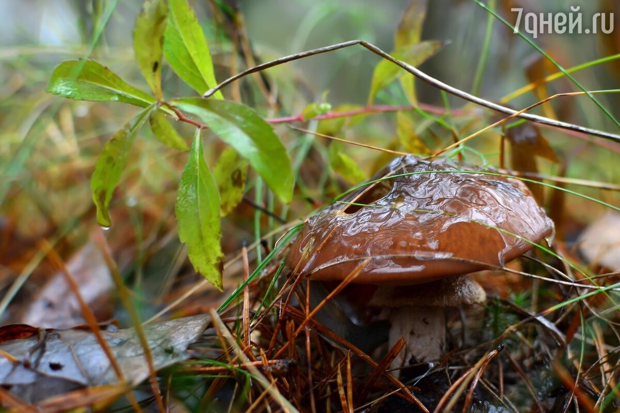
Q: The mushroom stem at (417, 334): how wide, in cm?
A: Roughly 1.8 centimeters.
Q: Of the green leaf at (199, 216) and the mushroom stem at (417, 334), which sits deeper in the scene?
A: The mushroom stem is deeper.
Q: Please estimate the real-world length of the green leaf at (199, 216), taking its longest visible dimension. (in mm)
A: Roughly 41 millimeters.
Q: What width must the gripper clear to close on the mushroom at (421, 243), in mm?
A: Something like 66 millimeters.
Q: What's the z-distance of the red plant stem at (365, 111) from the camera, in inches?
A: Its depth is about 8.0 inches.
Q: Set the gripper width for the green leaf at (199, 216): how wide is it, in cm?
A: Somewhere near 1.1 centimeters.
